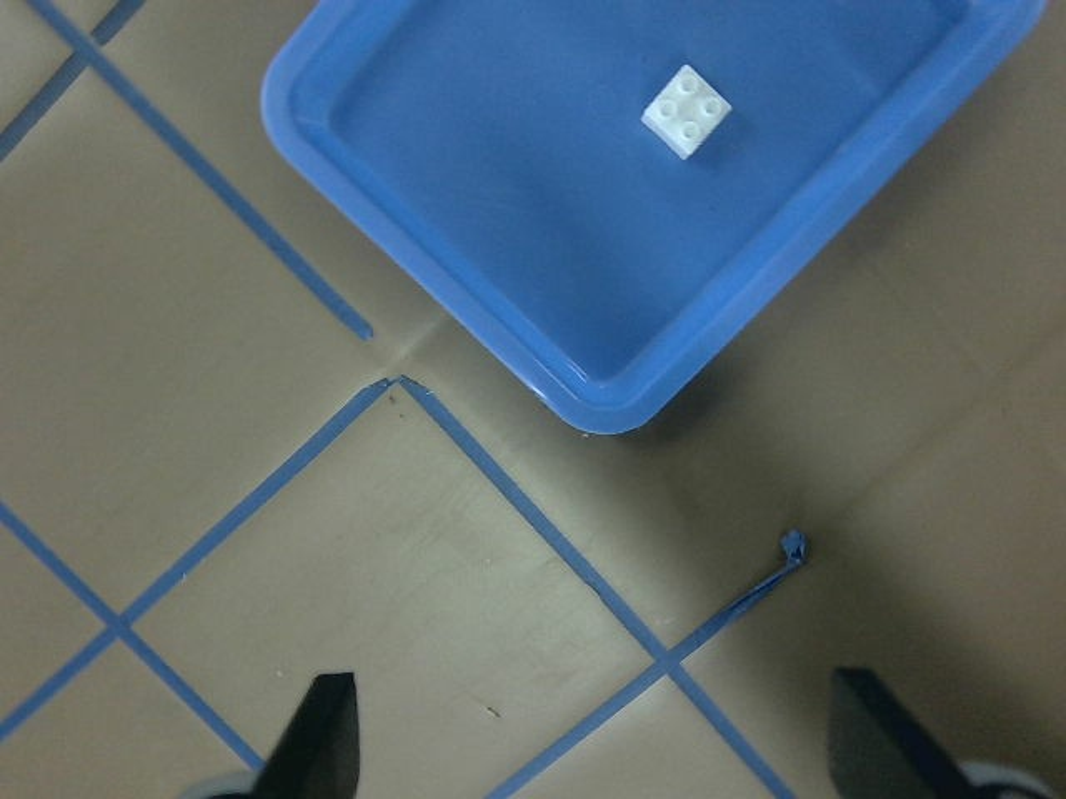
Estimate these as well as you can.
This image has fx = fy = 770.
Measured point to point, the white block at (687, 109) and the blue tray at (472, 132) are 11.5 centimetres apart.
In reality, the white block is 3.5 centimetres wide.
